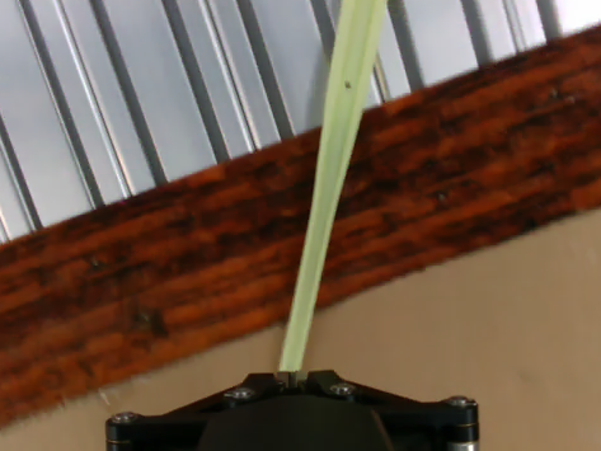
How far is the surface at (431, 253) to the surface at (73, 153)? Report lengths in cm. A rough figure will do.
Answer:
Approx. 21 cm.
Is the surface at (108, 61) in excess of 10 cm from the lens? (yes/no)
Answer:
Yes.
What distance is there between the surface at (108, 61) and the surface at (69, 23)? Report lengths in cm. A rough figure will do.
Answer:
Approx. 3 cm.
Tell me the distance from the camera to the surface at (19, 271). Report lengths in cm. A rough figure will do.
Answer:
Approx. 33 cm.
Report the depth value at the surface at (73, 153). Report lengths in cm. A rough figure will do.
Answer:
Approx. 32 cm.
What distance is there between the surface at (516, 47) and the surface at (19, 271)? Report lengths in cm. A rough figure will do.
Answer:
Approx. 30 cm.
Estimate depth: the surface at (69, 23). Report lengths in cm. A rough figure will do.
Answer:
Approx. 31 cm.
